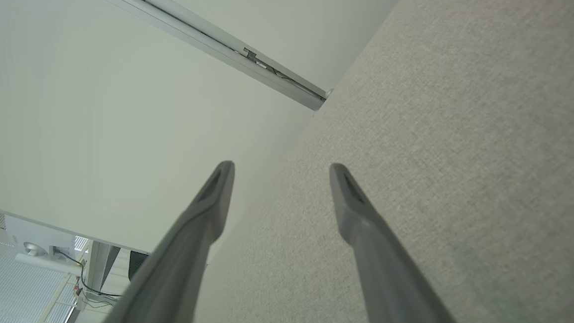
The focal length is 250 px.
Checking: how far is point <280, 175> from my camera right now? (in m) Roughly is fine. Estimated at 0.43 metres.
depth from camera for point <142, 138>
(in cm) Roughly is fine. The depth is 76 centimetres.
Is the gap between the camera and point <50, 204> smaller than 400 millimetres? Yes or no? no
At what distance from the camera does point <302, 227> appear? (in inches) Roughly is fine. Point <302, 227> sits about 11 inches away.
